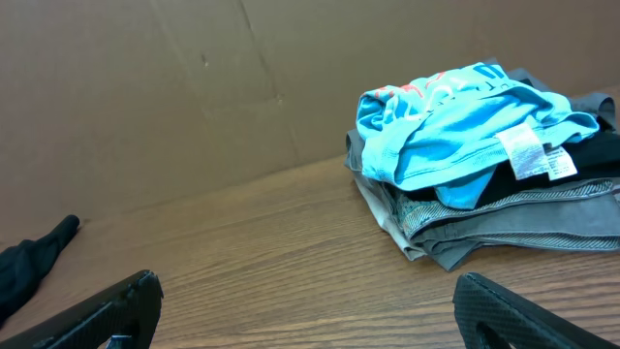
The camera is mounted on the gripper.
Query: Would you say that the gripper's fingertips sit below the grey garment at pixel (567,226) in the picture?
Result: yes
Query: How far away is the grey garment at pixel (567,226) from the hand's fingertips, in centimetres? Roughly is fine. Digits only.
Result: 30
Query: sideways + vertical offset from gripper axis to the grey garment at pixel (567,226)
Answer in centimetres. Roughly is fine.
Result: 23 to the right, 9 down
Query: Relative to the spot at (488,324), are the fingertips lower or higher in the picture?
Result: higher
